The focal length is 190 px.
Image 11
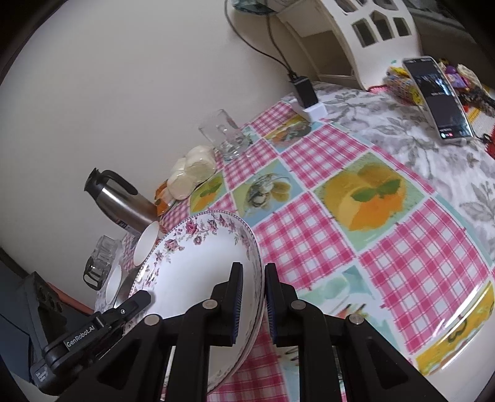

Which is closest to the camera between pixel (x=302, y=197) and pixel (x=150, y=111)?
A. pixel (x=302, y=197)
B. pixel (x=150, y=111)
A

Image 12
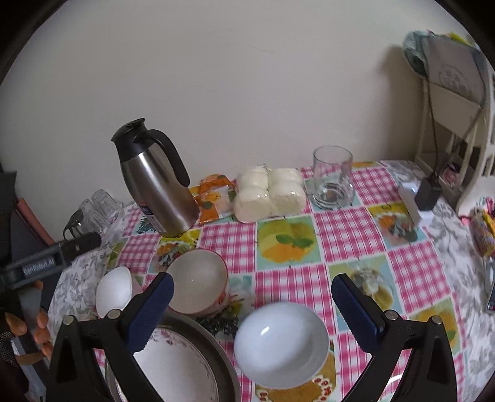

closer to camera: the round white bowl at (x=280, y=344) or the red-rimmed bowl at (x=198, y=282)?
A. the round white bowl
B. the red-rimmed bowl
A

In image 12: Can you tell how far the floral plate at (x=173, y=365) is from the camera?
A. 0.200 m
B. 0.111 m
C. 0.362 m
A

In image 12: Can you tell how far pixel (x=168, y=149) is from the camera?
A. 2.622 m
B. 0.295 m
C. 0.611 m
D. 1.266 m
B

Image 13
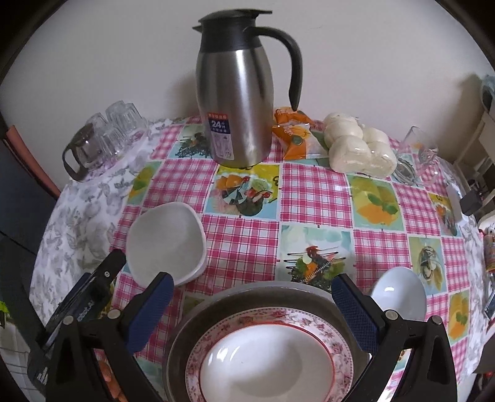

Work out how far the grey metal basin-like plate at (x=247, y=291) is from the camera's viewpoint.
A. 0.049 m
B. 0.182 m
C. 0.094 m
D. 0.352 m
B

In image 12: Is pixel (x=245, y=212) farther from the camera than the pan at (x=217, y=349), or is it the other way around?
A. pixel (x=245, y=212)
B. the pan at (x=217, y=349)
A

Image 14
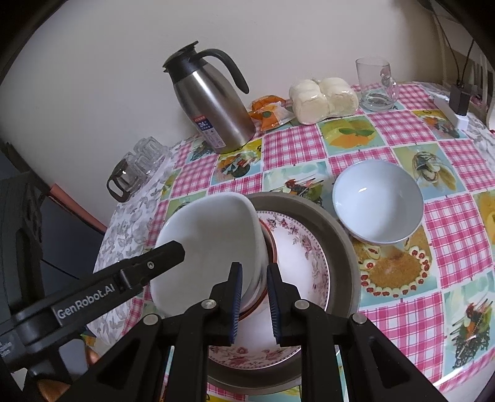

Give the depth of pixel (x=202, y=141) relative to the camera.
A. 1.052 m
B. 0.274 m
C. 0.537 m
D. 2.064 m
C

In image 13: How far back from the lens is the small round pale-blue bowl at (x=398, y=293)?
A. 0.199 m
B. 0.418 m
A

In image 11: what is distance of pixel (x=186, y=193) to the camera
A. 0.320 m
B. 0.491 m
B

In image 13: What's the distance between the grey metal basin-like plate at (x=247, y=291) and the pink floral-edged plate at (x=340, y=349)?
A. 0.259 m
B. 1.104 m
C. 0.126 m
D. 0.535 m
C

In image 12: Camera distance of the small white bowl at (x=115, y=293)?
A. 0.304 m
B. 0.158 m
A

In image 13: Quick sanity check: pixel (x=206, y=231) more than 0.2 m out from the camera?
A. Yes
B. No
A

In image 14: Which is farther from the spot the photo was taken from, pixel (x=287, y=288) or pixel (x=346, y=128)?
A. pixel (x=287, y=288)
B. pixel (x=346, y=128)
B

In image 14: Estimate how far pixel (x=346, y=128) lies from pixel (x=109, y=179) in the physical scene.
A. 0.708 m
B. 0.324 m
A

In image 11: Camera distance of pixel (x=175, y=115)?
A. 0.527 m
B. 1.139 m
A

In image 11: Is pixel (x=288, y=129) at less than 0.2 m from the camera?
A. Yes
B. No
B

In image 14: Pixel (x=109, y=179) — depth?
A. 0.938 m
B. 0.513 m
B

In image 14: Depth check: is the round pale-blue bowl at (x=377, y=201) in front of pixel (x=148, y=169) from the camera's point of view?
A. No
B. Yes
B

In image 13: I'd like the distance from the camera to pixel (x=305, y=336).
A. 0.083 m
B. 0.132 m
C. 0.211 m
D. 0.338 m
B

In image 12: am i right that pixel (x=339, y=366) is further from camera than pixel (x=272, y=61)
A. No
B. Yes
A

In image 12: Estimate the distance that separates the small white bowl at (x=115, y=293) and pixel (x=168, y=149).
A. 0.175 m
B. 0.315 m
B

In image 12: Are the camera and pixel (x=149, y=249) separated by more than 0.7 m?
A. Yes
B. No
B

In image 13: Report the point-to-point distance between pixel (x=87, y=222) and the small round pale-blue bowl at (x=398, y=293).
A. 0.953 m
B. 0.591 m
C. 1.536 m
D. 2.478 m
B

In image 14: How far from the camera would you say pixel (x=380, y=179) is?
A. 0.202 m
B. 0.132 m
A

